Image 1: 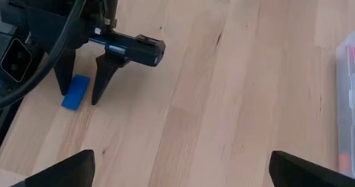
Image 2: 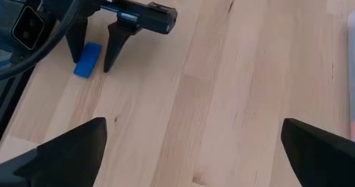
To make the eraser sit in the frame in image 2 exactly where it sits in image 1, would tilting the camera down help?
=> No.
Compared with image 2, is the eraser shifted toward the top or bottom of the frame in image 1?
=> Bottom.
